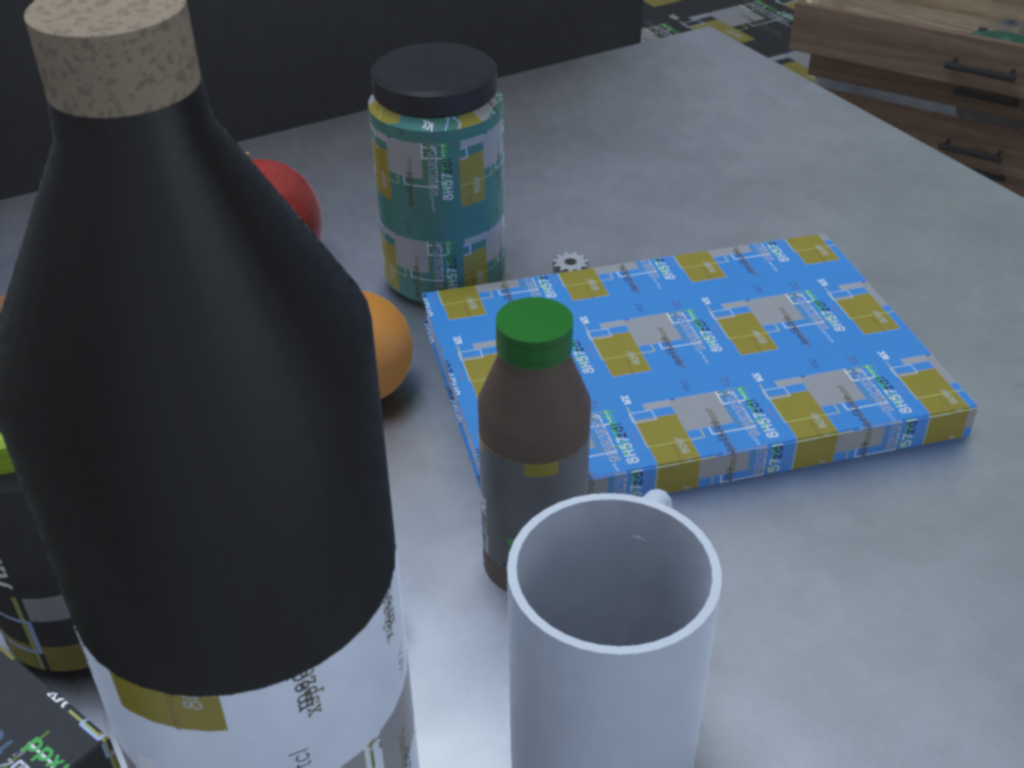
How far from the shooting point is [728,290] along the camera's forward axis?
66.1 cm

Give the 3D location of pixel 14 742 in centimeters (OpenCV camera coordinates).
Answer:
(-16.0, 11.5, 37.3)

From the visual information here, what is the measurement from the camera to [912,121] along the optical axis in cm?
209.9

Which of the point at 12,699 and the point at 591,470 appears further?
the point at 591,470

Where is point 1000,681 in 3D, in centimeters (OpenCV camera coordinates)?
(19.9, 12.1, 47.3)

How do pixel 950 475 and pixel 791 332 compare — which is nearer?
pixel 950 475

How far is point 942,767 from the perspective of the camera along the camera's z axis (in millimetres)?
443

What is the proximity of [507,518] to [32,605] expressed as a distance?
0.620 ft

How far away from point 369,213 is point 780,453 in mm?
338

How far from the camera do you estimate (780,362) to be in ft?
2.00

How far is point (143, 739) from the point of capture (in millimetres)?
306

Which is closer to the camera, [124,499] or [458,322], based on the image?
[124,499]

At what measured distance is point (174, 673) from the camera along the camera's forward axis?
0.28 metres

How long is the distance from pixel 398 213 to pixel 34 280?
418 millimetres

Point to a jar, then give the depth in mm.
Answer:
(438, 167), 622 mm

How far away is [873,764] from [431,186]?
0.36 meters

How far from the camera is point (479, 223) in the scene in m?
0.65

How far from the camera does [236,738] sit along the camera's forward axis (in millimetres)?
297

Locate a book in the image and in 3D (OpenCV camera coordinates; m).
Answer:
[718,364], at (0.108, -0.010, 0.607)
